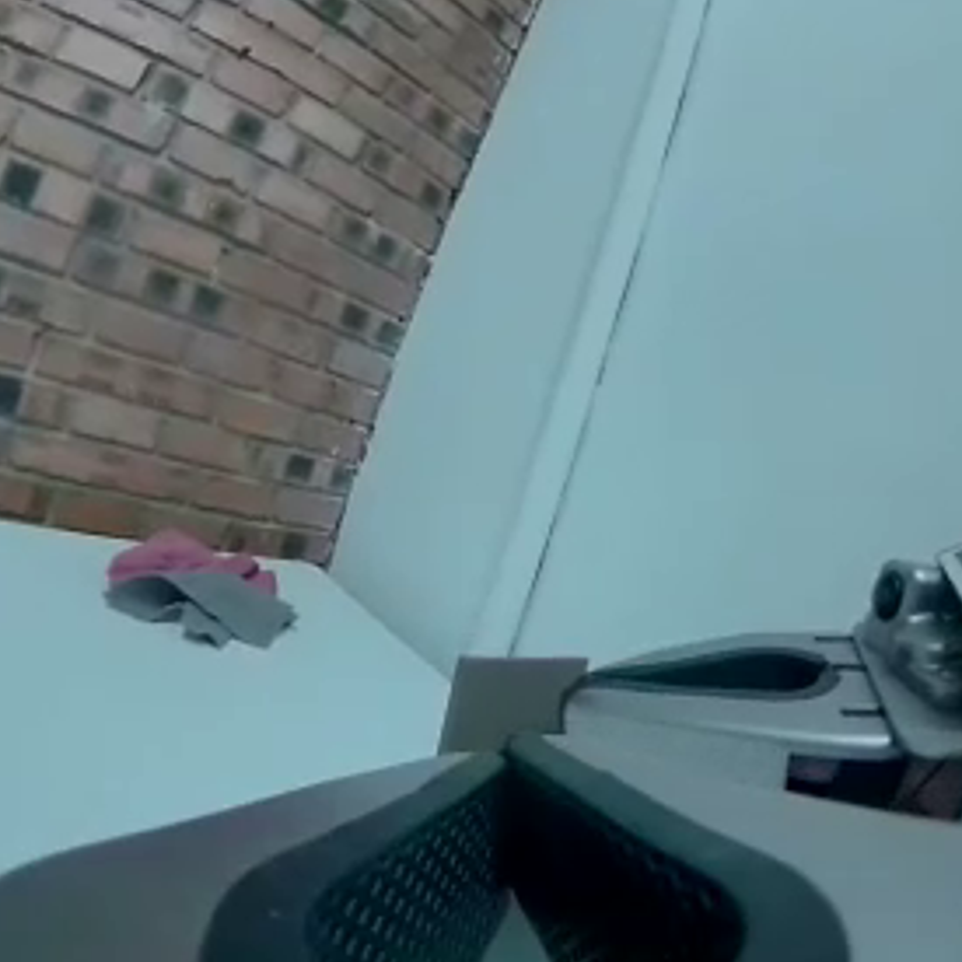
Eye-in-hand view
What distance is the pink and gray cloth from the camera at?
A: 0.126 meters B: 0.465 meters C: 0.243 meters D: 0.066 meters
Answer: B
